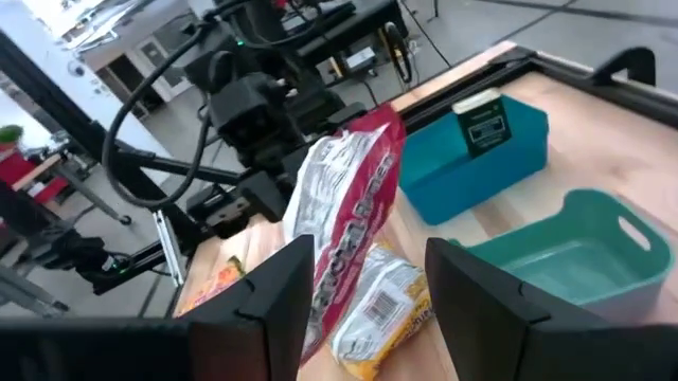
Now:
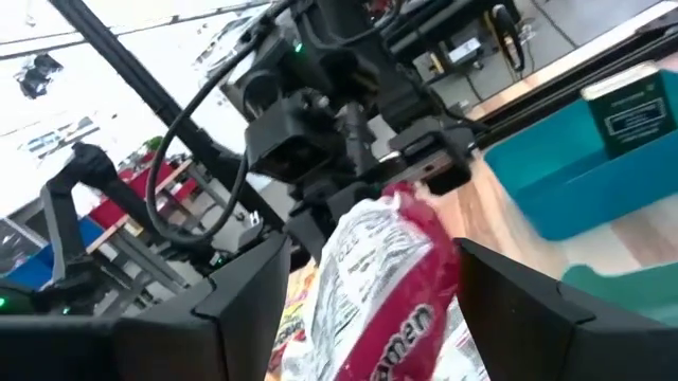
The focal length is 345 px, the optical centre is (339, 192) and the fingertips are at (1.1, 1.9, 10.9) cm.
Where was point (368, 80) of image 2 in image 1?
[292, 77]
